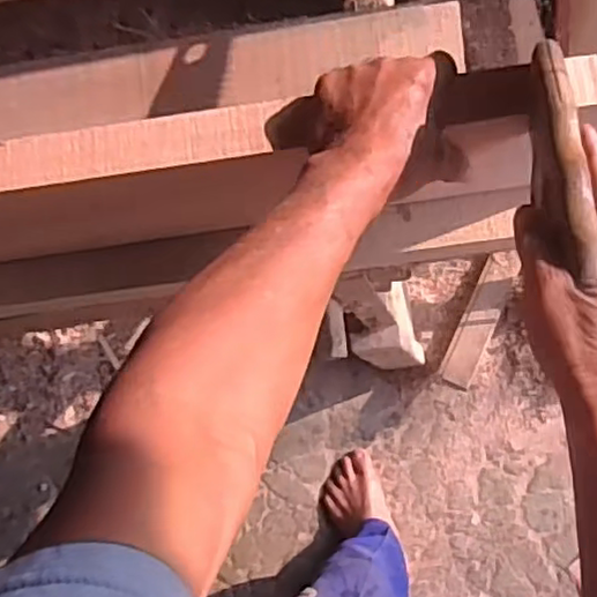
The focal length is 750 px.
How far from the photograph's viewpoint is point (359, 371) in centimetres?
135.0

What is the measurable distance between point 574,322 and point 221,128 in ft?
0.990

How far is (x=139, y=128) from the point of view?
1.879ft

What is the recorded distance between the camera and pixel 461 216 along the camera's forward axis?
63.6 centimetres

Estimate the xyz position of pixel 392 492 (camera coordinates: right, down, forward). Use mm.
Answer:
(172, 350, 1305)

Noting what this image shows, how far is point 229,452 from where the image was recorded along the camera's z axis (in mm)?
346

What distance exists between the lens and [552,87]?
1.407 feet

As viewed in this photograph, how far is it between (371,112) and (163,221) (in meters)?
0.215

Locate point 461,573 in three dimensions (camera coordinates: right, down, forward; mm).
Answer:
(288, 485, 1248)

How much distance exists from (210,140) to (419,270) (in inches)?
31.96

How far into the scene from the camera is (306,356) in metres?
0.418

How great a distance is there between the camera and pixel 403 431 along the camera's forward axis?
1.319 meters

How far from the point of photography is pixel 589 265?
1.229 ft

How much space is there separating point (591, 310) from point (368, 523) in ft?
3.002

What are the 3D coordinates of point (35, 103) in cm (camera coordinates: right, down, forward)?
(-26.2, -19.6, 86.0)

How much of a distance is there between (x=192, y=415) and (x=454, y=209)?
14.54 inches

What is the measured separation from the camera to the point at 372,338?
1071 mm

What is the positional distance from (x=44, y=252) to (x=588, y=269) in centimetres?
44.9
